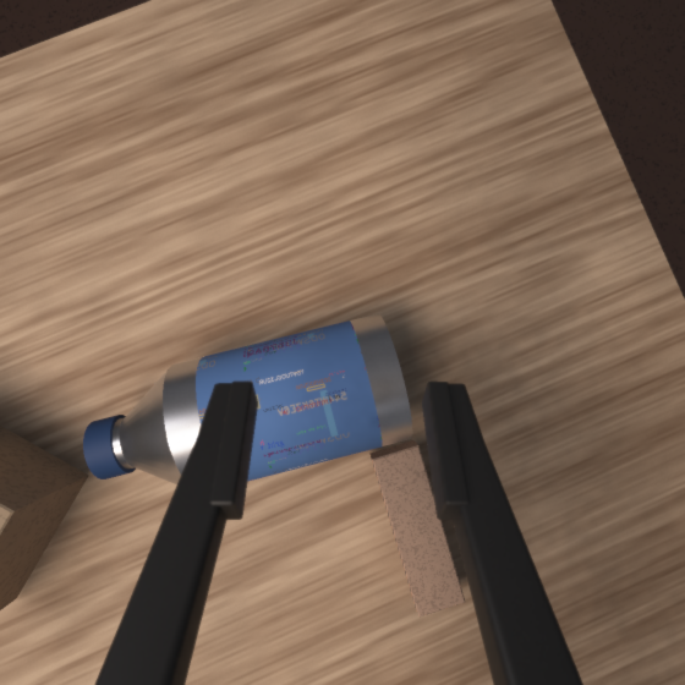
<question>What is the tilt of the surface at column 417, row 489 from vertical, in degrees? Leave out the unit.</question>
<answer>90</answer>
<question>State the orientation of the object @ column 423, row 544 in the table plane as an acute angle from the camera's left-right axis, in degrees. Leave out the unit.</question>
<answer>73</answer>
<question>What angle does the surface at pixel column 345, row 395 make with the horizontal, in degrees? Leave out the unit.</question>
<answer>2</answer>
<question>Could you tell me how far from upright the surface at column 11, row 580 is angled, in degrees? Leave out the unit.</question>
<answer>0</answer>
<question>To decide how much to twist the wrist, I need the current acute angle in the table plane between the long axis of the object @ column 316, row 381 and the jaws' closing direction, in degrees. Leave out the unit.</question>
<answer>14</answer>
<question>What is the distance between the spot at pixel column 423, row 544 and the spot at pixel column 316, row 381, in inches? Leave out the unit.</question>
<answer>4.7</answer>
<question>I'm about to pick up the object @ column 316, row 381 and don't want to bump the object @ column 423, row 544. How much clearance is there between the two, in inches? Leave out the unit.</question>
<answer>0.5</answer>
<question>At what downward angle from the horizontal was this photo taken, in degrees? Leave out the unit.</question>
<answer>87</answer>
